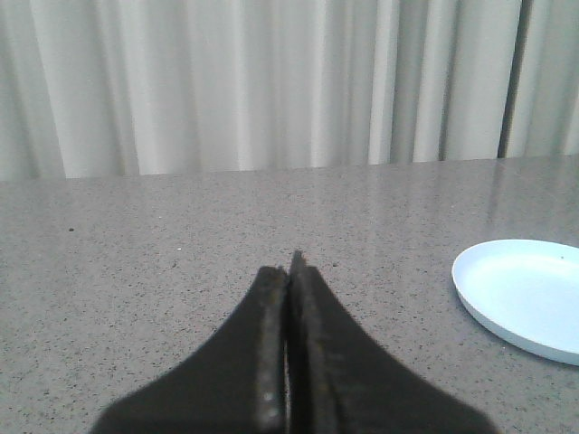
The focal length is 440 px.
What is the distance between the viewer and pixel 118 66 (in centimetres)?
73.6

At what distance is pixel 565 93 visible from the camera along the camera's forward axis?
80.4 centimetres

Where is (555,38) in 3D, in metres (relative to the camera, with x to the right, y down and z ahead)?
(0.451, -0.269, 0.758)

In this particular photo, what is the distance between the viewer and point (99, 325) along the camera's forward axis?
41.4 centimetres

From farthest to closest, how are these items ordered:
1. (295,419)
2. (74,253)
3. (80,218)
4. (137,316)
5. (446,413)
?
(80,218)
(74,253)
(137,316)
(295,419)
(446,413)

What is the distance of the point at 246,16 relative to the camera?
70.4 cm

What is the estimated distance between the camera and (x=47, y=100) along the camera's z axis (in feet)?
2.439

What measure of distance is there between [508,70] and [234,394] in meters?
0.843

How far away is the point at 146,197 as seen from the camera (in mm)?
698

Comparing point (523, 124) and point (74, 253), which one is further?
point (523, 124)

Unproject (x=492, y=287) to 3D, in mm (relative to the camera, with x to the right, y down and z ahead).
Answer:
(202, 91, 447)

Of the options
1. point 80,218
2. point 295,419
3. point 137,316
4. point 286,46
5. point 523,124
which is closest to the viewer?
point 295,419

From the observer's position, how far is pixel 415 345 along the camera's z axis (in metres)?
0.378

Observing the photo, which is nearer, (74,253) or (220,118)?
(74,253)

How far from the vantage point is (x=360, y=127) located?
799 mm

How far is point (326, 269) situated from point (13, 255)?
0.377 m

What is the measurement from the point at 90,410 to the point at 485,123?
2.462 ft

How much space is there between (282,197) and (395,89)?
289mm

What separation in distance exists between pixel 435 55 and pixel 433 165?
190 mm

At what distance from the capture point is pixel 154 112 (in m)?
0.750

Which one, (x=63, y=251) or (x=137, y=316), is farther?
(x=63, y=251)

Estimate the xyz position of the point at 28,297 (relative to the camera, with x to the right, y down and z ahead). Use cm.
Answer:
(-26.8, 10.3, 45.8)

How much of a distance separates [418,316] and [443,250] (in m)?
0.133
